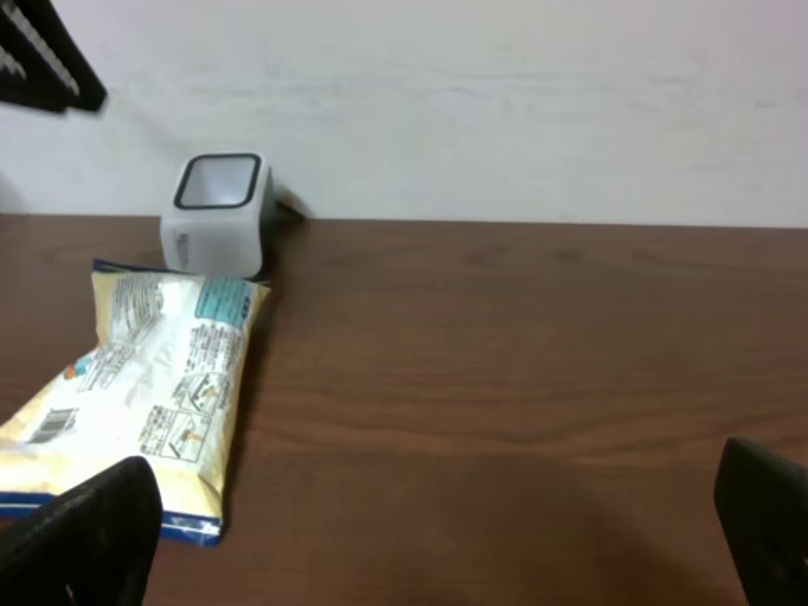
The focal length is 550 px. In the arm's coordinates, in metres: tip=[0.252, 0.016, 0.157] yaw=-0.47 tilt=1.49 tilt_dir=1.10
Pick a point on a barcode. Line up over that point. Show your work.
Barcode: at (58, 419)
Going straight down, the gripper lands: below the image
Offset right in the image ≈ -0.201 m
Offset up in the image ≈ 0.158 m
Image right, in the arm's axes = (cos(yaw), sin(yaw)) = (cos(-0.47), sin(-0.47)) = (0.892, -0.453)
Image up, in the arm's axes = (-sin(yaw), cos(yaw)) = (0.453, 0.892)
Move = offset right × image right + offset up × image up = -0.201 × (0.892, -0.453) + 0.158 × (0.453, 0.892) = (-0.108, 0.232) m
Target = tip + move = (0.252, 0.016) + (-0.108, 0.232) = (0.144, 0.248) m
Distance to move = √((-0.108)² + 0.232²) = 0.256 m
Lined up before the move (within 0.02 m)? 0.256 ≥ 0.02, so no
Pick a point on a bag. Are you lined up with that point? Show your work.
Bag: at (140, 401)
Going straight down, the gripper lands: below the image
Offset right in the image ≈ -0.162 m
Offset up in the image ≈ 0.172 m
Image right, in the arm's axes = (cos(yaw), sin(yaw)) = (cos(-0.47), sin(-0.47)) = (0.892, -0.453)
Image up, in the arm's axes = (-sin(yaw), cos(yaw)) = (0.453, 0.892)
Move = offset right × image right + offset up × image up = -0.162 × (0.892, -0.453) + 0.172 × (0.453, 0.892) = (-0.067, 0.227) m
Target = tip + move = (0.252, 0.016) + (-0.067, 0.227) = (0.185, 0.243) m
Distance to move = √((-0.067)² + 0.227²) = 0.237 m
Lined up (within 0.02 m)? 0.237 ≥ 0.02, so no
